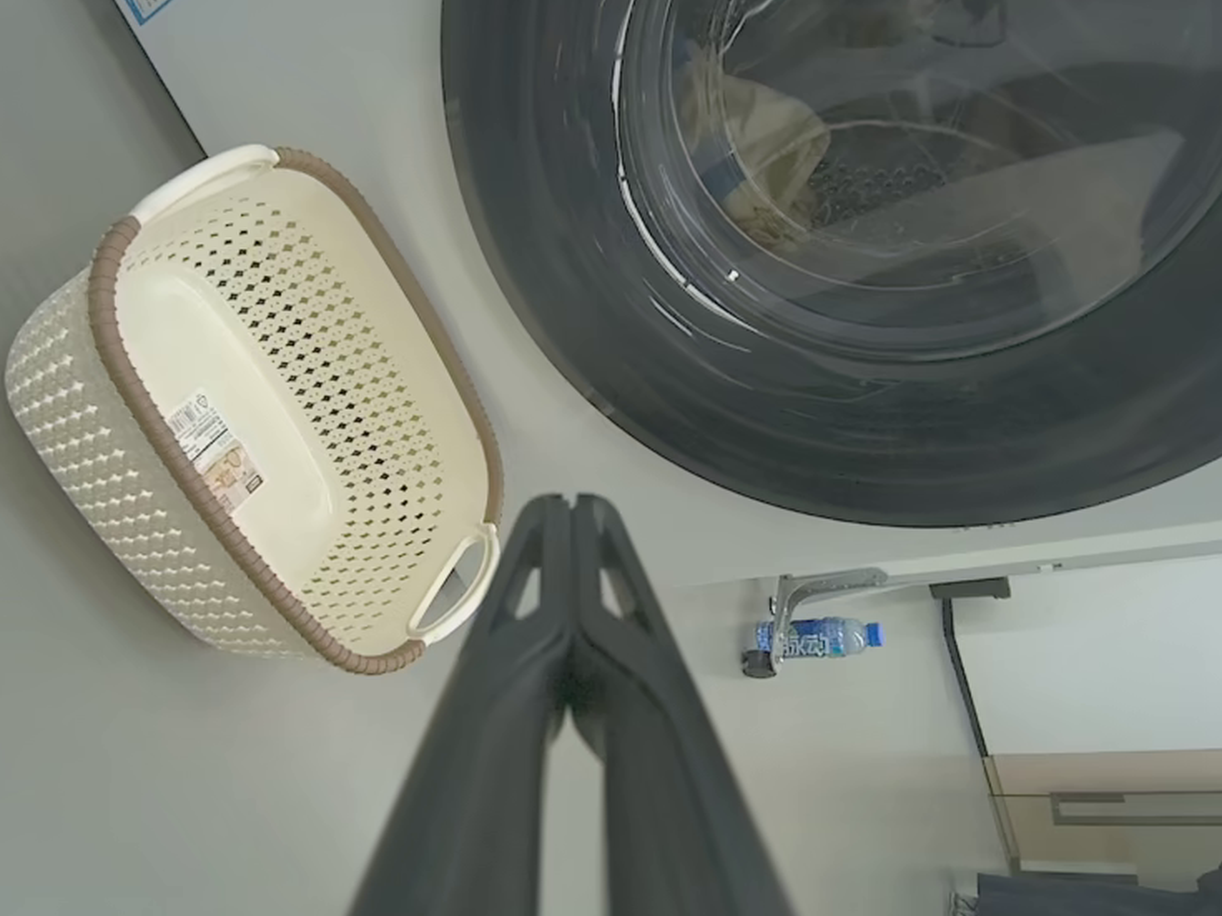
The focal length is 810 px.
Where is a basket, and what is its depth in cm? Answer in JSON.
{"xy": [238, 384], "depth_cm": 56.7}
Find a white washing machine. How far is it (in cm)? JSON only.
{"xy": [1000, 206], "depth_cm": 44.0}
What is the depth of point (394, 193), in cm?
52.1
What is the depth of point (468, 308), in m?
0.547
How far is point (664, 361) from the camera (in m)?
0.484
